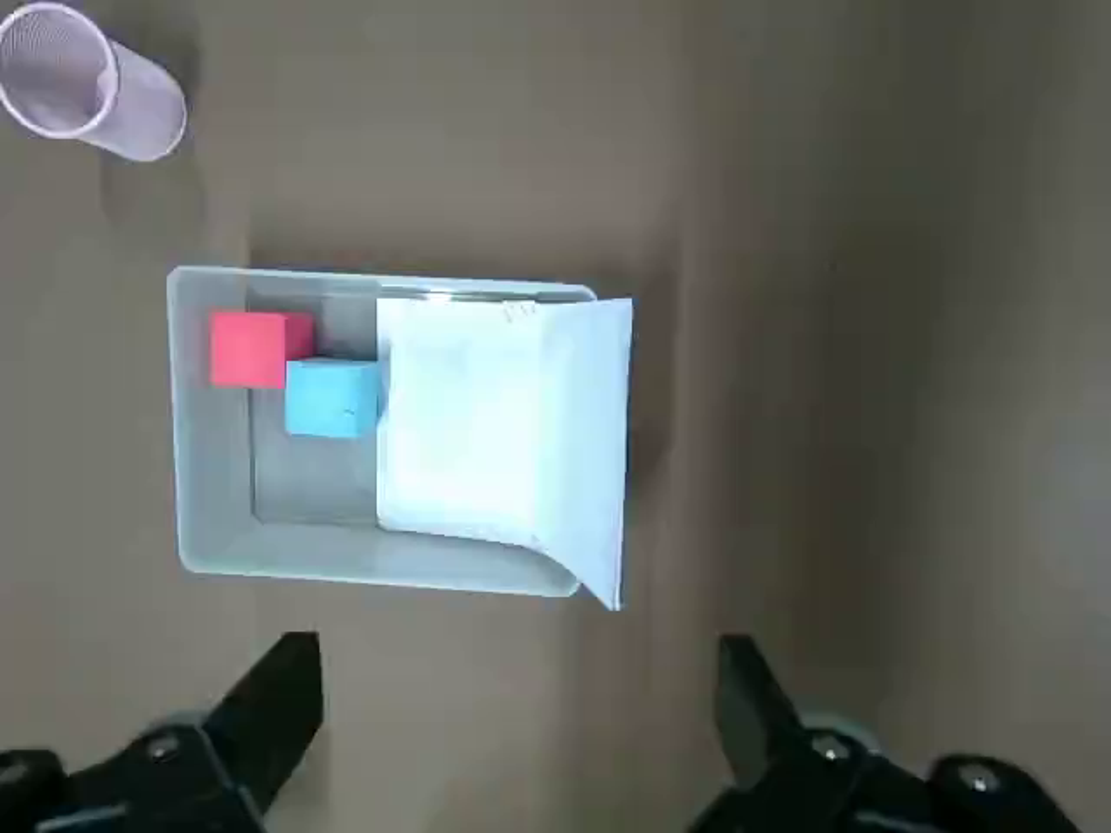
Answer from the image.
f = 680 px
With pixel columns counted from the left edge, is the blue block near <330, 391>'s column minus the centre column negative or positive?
negative
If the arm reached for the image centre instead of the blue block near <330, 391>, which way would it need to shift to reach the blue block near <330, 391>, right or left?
left
